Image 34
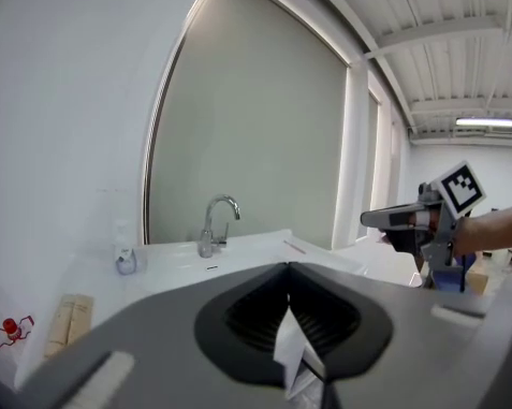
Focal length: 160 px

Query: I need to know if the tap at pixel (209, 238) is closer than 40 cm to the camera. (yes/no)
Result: No
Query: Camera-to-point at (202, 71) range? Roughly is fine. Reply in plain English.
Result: The depth of the point at (202, 71) is 66 cm.
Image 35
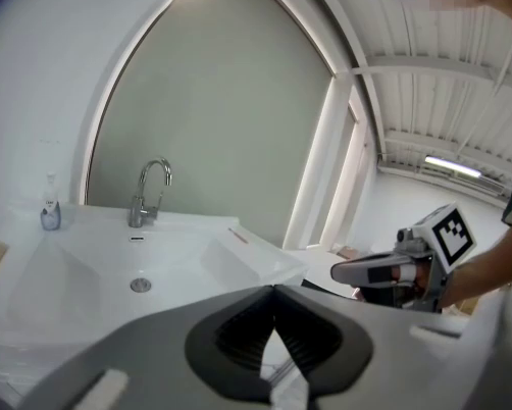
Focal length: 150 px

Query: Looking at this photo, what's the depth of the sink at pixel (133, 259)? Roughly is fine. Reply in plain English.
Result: From where the picture was taken, the sink at pixel (133, 259) is about 42 cm away.
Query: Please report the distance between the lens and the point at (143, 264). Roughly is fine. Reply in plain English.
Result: Relative to the camera, the point at (143, 264) sits at a depth of 45 cm.
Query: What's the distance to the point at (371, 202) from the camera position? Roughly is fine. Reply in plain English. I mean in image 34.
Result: The distance between the lens and the point at (371, 202) is 201 cm.
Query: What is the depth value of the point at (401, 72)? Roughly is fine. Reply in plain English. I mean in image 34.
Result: The picture puts the point at (401, 72) at a depth of 126 cm.
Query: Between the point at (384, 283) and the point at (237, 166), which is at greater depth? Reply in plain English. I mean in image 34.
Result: Given the point at (384, 283) and the point at (237, 166), the farther one from the lens is the point at (237, 166).
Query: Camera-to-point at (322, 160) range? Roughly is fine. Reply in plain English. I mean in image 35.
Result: The camera's distance to the point at (322, 160) comes out to 138 cm.
